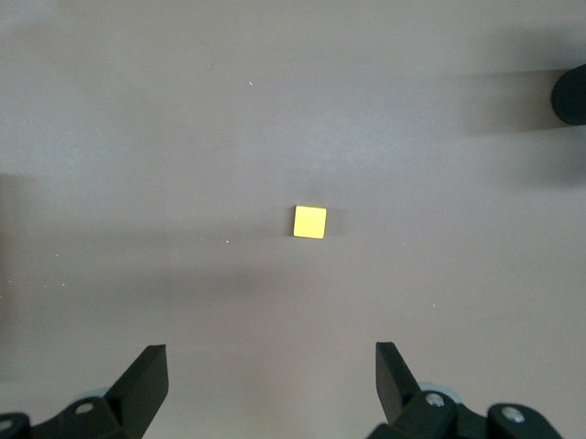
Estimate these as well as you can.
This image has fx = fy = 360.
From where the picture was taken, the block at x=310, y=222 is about 57.6 cm away.
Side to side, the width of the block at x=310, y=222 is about 5.1 cm.
